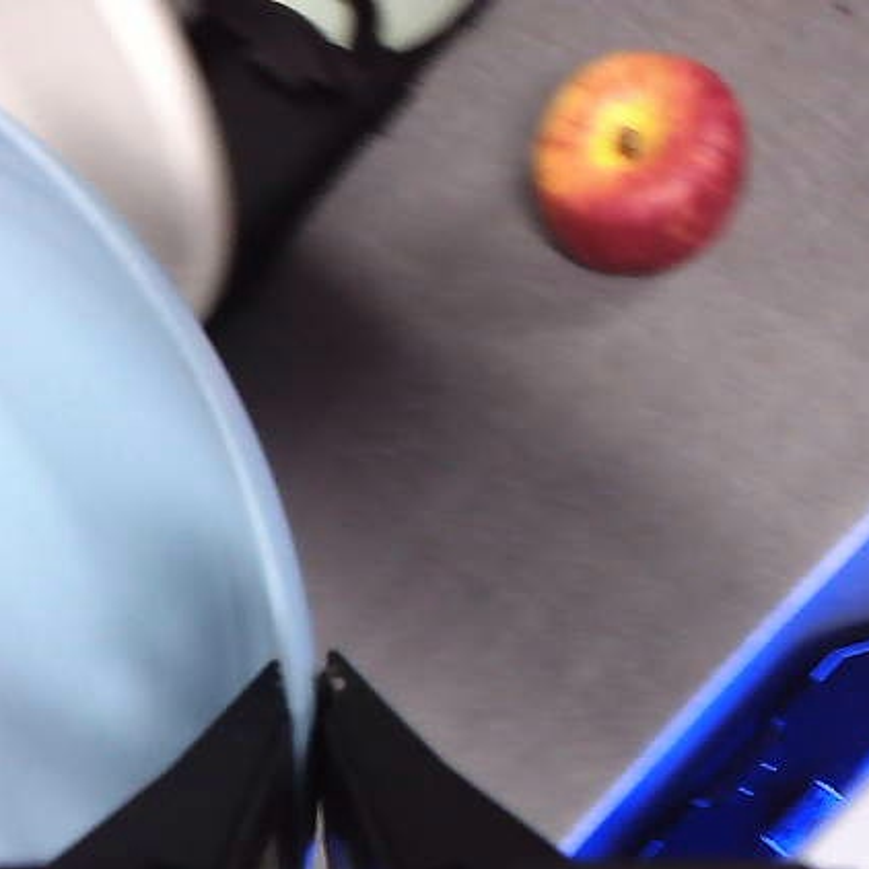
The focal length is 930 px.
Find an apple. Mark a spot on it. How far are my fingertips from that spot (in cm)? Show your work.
Where the fingertips would meet: pixel (307, 684), depth ≈ 13.3 cm
Apple: pixel (643, 134), depth ≈ 31.5 cm
Forward = object depth − fingertip depth = 31.5 − 13.3 = 18.2 cm
Right of the fingertips ≈ 11.3 cm
Down from the fingertips ≈ -14.8 cm
Total distance = √(forward² + right² + down²) = √(18.2² + 11.3² + (-14.8)²) = 26.0 cm
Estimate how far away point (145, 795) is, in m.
0.091
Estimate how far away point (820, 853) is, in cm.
31.6
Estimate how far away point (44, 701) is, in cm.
17.3
